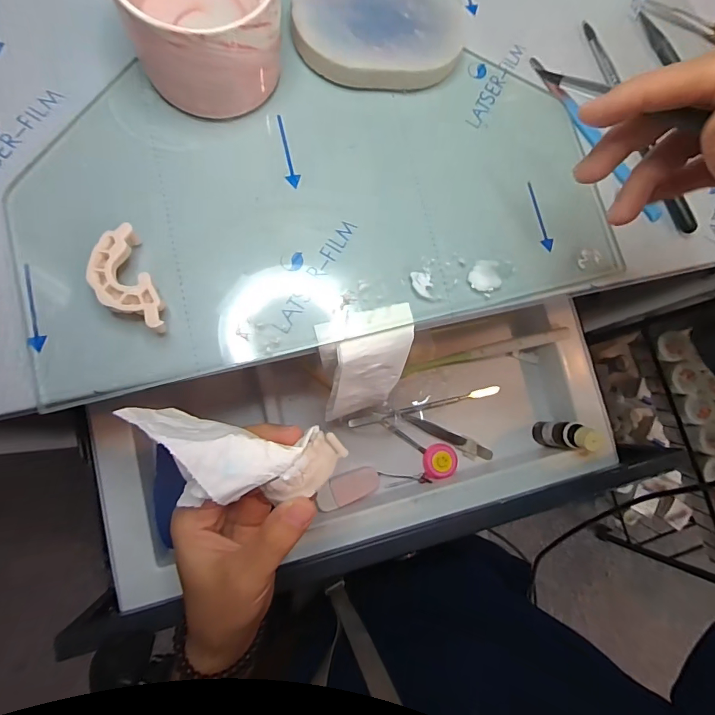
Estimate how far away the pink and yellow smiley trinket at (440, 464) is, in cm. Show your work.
Endpoints: (440, 443), (440, 480)
Actual span: about 3.5 cm
Apparent span = 480 - 443 = 37 px
Focal length: about 430 px
Depth = focal length * actual span / apparent span = 430 * 3.5 / 37 = 40.7 cm
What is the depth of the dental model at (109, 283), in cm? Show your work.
Endpoints: (117, 227), (160, 333)
Actual span: about 6.0 cm
Apparent span = sqrt((160 - 117)^2 + (333 - 227)^2) = 114 px
Depth = focal length * actual span / apparent span = 430 * 6.0 / 114 = 22.6 cm
